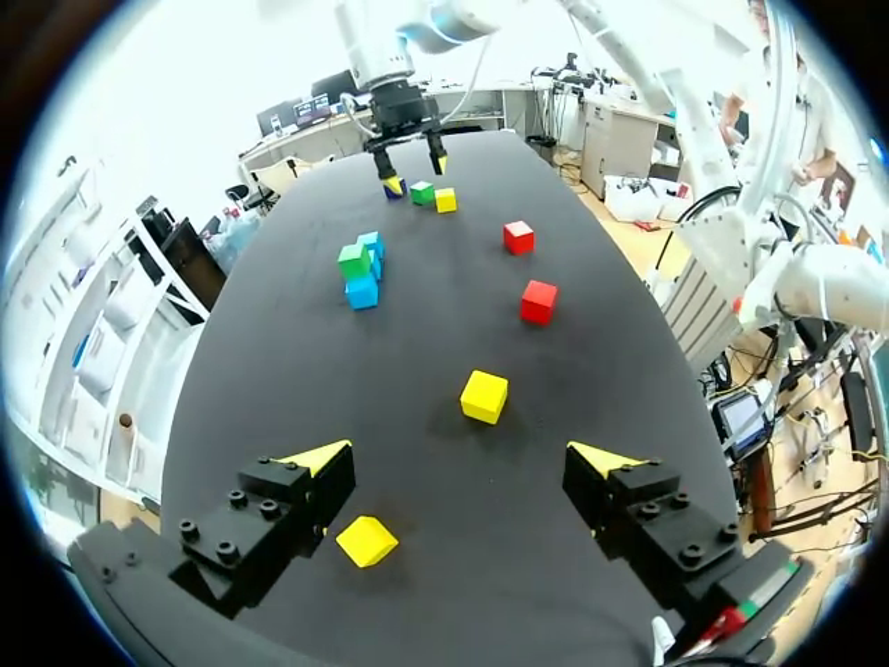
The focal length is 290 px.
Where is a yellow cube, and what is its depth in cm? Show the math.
Pixel: (482, 399)
Opposite edges: (475, 419), (491, 376)
Size in pixels = √((491 − 475)² + (419 − 376)²) = 46 px
Actual size ≈ 3.8 cm
Depth = focal length × actual size / size in pixels = 290 × 3.8 / 46 = 24.0 cm
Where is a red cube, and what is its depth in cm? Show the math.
Pixel: (538, 299)
Opposite edges: (533, 322), (543, 282)
Size in pixels = √((543 − 533)² + (322 − 282)²) = 41 px
Actual size ≈ 4.3 cm
Depth = focal length × actual size / size in pixels = 290 × 4.3 / 41 = 30.4 cm
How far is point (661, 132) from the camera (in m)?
1.437
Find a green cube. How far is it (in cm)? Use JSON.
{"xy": [353, 260], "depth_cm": 30.5}
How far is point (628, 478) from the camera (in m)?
0.066
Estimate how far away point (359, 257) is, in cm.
30.3
